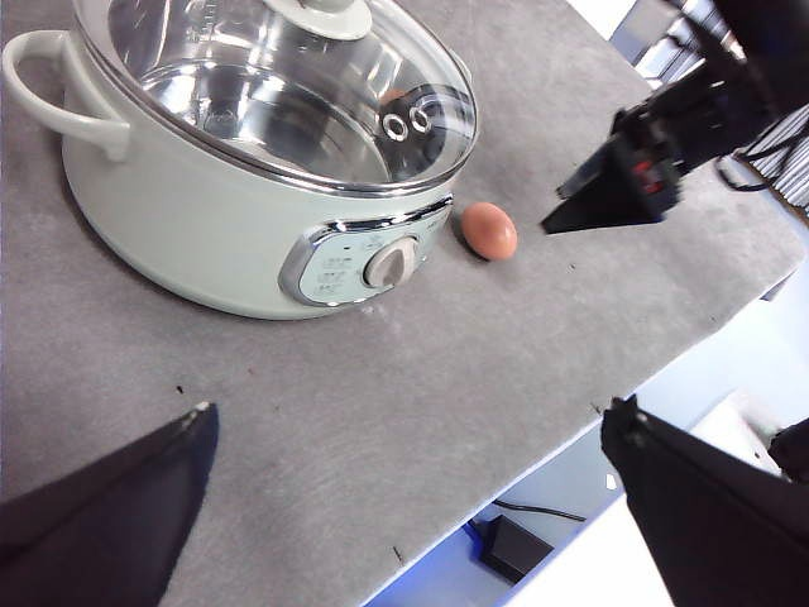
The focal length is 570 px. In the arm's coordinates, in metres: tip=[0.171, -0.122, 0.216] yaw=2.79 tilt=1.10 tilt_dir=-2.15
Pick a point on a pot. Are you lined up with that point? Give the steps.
Pot: at (242, 242)
Spot straight below the gripper: below the image
Gap right in the image ≈ -0.046 m
Gap up in the image ≈ 0.152 m
Image right, in the arm's axes = (cos(yaw), sin(yaw)) = (cos(2.79), sin(2.79)) = (-0.939, 0.344)
Image up, in the arm's axes = (-sin(yaw), cos(yaw)) = (-0.344, -0.939)
Move = gap right * image right + gap up * image up = -0.046 * (-0.939, 0.344) + 0.152 * (-0.344, -0.939) = (-0.009, -0.159) m
New position = tip + move = (0.171, -0.122) + (-0.009, -0.159) = (0.162, -0.281) m
Length of the move = sqrt((-0.009)^2 + (-0.159)^2) = 0.159 m
Lined up (within 0.02 m)? 0.159 >= 0.02, so no
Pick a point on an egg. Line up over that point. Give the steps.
Egg: at (489, 230)
Spot straight below the gripper: below the image
Gap right in the image ≈ 0.154 m
Gap up in the image ≈ 0.310 m
Image right, in the arm's axes = (cos(yaw), sin(yaw)) = (cos(2.79), sin(2.79)) = (-0.939, 0.344)
Image up, in the arm's axes = (-sin(yaw), cos(yaw)) = (-0.344, -0.939)
Move = gap right * image right + gap up * image up = 0.154 * (-0.939, 0.344) + 0.310 * (-0.344, -0.939) = (-0.251, -0.238) m
New position = tip + move = (0.171, -0.122) + (-0.251, -0.238) = (-0.080, -0.360) m
Length of the move = sqrt((-0.251)^2 + (-0.238)^2) = 0.346 m
Already lined up (within 0.02 m)? 0.346 >= 0.02, so no
